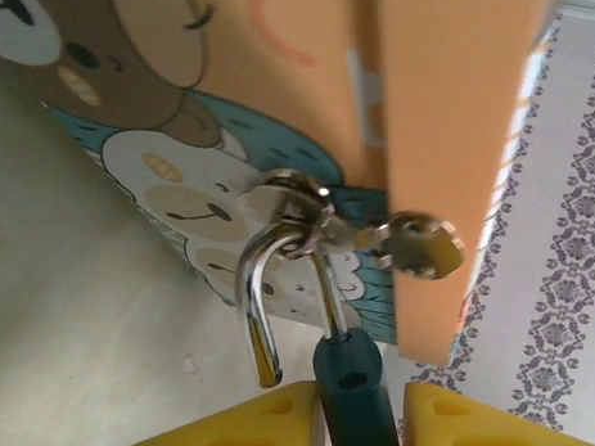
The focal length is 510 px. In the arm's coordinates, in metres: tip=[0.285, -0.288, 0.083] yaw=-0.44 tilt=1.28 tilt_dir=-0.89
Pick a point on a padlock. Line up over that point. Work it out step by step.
Padlock: pixel (355, 396)
Where the gripper would land: (58, 304)
Gap right in the picture: about -0.004 m
Gap up in the picture: about 0.018 m, after correcting for the viewing angle (in raw pixels, the point is below the landing spot)
Picture right, in the arm's axes = (cos(yaw), sin(yaw)) = (cos(-0.44), sin(-0.44)) = (0.905, -0.426)
Picture up, in the arm's axes = (-sin(yaw), cos(yaw)) = (0.426, 0.905)
Move = gap right * picture right + gap up * picture up = -0.004 * (0.905, -0.426) + 0.018 * (0.426, 0.905) = (0.004, 0.018) m
Goal = tip + move = (0.285, -0.288) + (0.004, 0.018) = (0.289, -0.270) m
Length of the move = sqrt(0.004^2 + 0.018^2) = 0.018 m
Lined up before moving (within 0.02 m)? 0.018 < 0.02, so yes
